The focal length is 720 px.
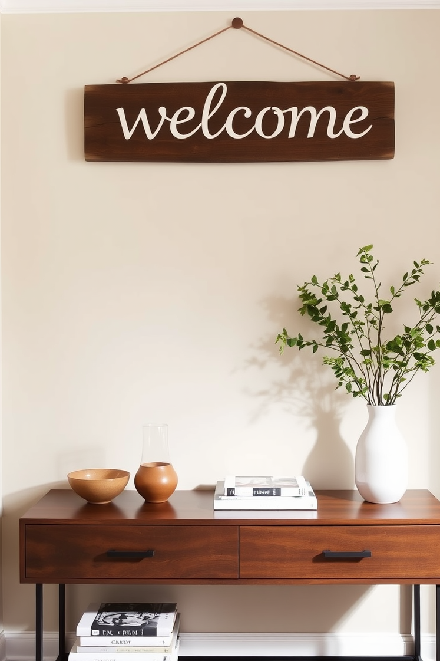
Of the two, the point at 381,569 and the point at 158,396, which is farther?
the point at 158,396

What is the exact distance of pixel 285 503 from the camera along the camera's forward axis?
8.02 ft

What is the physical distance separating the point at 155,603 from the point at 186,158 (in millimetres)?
1719

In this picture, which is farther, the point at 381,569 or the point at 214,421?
the point at 214,421

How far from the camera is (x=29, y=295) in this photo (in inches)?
111

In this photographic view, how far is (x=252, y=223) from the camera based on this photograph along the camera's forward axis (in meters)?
2.79

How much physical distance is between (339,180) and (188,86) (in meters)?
0.67

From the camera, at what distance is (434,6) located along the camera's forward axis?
109 inches

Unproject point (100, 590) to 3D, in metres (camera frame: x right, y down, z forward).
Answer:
(-0.47, 1.02, 2.78)

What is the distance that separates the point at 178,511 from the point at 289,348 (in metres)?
0.76

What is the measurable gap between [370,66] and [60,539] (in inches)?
81.5

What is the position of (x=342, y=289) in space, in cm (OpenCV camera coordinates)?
(46, -15, 271)

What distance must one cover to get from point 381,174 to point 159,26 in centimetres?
102

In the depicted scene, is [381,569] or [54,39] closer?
[381,569]

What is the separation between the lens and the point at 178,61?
2.80m

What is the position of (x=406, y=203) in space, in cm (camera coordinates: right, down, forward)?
(72, -49, 277)

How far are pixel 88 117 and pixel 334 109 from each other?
93 centimetres

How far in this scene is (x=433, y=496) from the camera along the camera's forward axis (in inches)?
104

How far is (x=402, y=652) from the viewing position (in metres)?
2.72

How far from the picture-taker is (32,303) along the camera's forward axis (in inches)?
111

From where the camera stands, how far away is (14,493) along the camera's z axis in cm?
280
